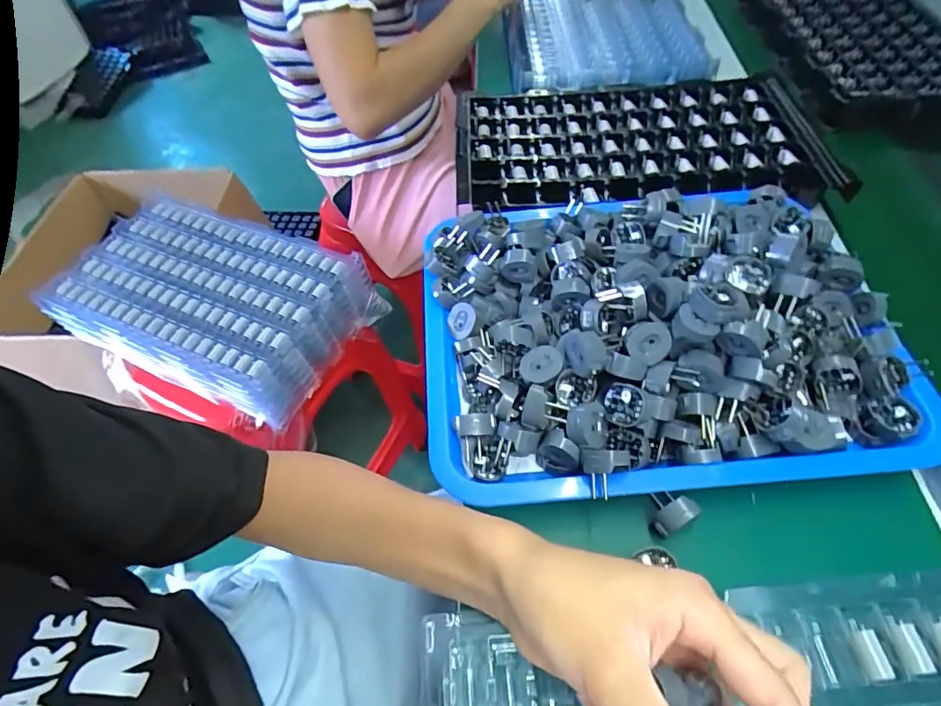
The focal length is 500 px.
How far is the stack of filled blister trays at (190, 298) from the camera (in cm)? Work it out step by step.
Edge pixels: (36, 294), (389, 309)
Actual size: about 50.0 cm
Size in the image = sqrt((389 - 36)^2 + (309 - 294)^2) = 353 px
Depth = focal length * actual size / size in the image = 500 * 50.0 / 353 = 70.8 cm
